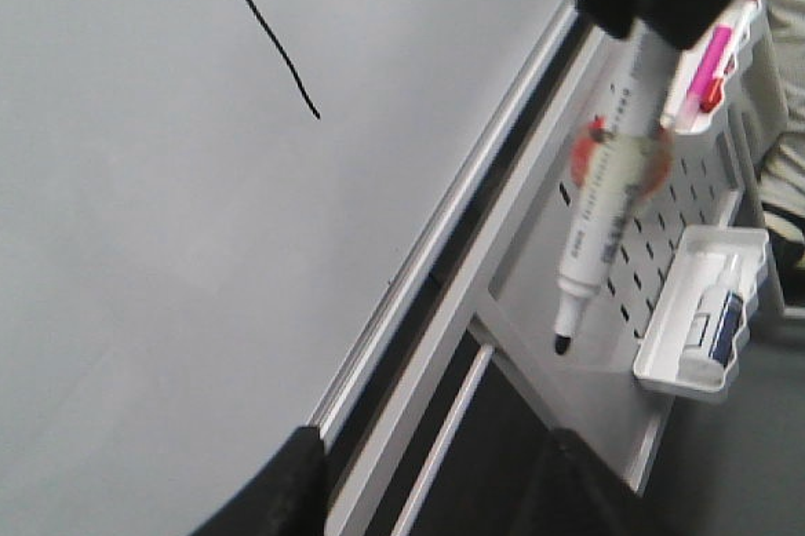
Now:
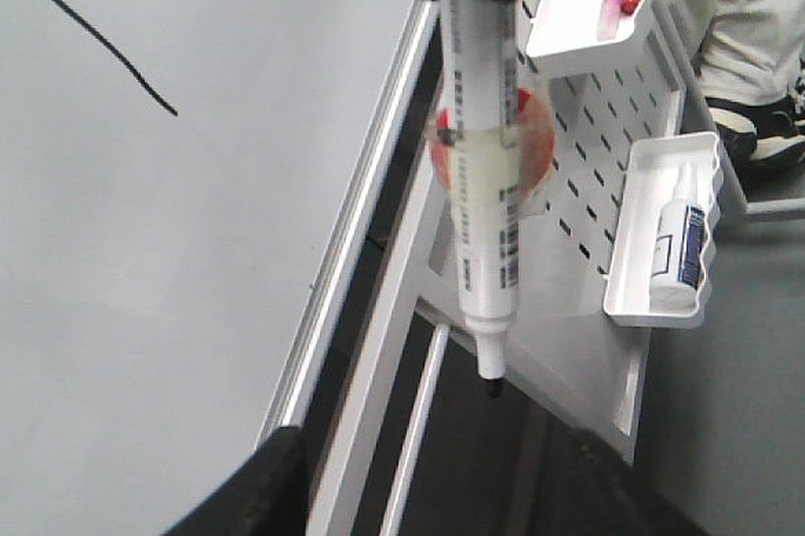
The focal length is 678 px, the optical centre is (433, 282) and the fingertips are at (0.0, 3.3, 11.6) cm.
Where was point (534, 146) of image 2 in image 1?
[655, 165]
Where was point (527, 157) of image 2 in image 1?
[649, 171]
